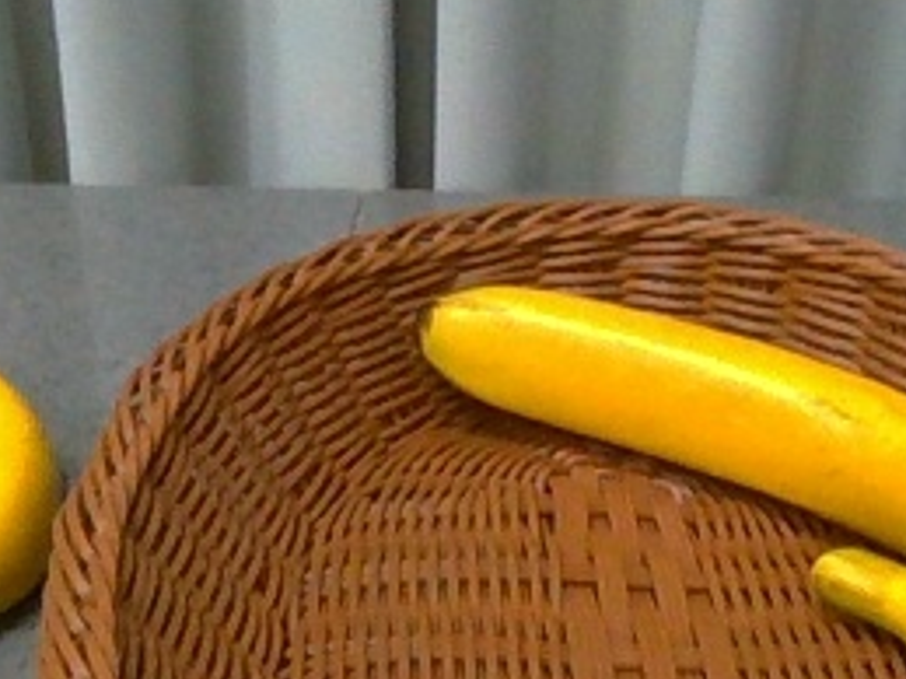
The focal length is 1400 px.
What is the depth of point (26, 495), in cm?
37.3
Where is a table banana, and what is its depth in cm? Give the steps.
Position in the image: (767, 418)
Opposite edges: (721, 476), (770, 345)
Apparent size = sqrt((770 - 721)^2 + (476 - 345)^2) = 140 px
Physical size: about 3.9 cm
Distance = focal length * physical size / apparent size = 1400 * 3.9 / 140 = 39.0 cm
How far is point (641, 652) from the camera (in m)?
0.343
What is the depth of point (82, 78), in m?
0.653
